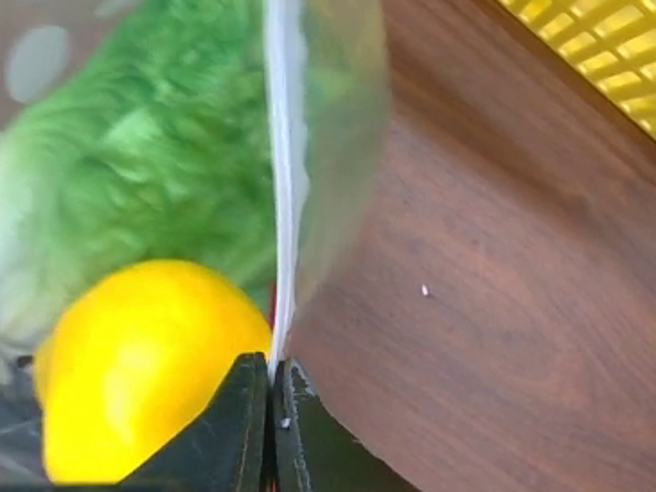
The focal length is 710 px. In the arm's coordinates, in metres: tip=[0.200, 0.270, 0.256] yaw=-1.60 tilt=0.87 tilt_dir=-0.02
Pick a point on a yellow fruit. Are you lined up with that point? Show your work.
Yellow fruit: at (137, 358)
Where the gripper would land, going straight down: (281, 312)
Gap right in the image: about -0.035 m
Gap up in the image: about -0.002 m
Image right, in the arm's axes = (cos(yaw), sin(yaw)) = (cos(-1.60), sin(-1.60)) = (-0.029, -1.000)
Image up, in the arm's axes = (-sin(yaw), cos(yaw)) = (1.000, -0.029)
Move = gap right * image right + gap up * image up = -0.035 * (-0.029, -1.000) + (-0.002) * (1.000, -0.029) = (-0.001, 0.035) m
Target = tip + move = (0.200, 0.270) + (-0.001, 0.035) = (0.199, 0.305) m
Length of the move = sqrt((-0.001)^2 + 0.035^2) = 0.035 m
Lined up (within 0.02 m)? 0.035 >= 0.02, so no
